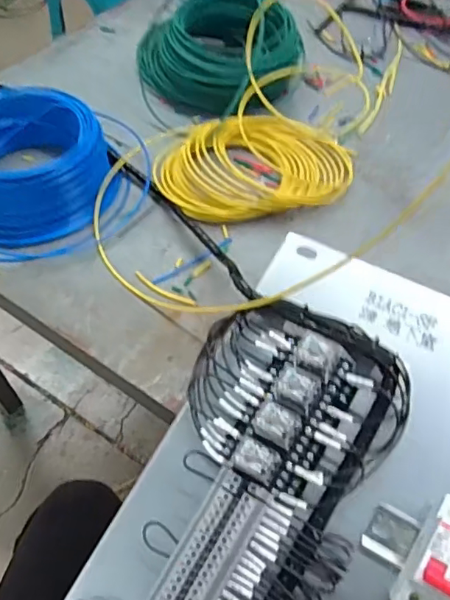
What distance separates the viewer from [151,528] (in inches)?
15.79

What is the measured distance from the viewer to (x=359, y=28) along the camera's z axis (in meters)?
0.867

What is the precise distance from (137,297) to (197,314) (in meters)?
0.065

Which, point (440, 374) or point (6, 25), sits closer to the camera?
point (440, 374)

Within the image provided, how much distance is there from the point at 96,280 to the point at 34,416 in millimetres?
689

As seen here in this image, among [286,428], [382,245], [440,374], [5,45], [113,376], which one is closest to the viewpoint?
[286,428]

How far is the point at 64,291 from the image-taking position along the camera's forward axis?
0.549 meters

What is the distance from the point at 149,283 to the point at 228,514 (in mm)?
259

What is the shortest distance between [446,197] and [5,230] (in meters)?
0.497

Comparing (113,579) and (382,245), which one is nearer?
(113,579)

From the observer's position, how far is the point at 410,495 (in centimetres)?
41.5

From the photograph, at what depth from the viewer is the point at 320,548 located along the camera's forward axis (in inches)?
15.26

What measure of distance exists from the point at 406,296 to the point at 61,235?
0.370 m

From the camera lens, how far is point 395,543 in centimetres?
39.2

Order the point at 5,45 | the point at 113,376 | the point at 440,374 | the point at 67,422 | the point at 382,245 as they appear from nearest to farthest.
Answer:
the point at 440,374, the point at 113,376, the point at 382,245, the point at 67,422, the point at 5,45

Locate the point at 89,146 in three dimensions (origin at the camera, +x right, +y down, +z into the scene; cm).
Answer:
(-15.2, -17.2, 60.8)

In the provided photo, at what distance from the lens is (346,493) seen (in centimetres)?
40.2

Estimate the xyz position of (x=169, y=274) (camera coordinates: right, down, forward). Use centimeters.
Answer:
(-5.8, -2.7, 56.5)

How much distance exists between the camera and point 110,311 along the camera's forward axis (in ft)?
1.755

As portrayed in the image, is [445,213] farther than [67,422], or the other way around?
[67,422]

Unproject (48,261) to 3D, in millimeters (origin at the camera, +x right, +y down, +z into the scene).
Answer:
(-189, -41, 573)

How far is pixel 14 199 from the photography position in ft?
1.952
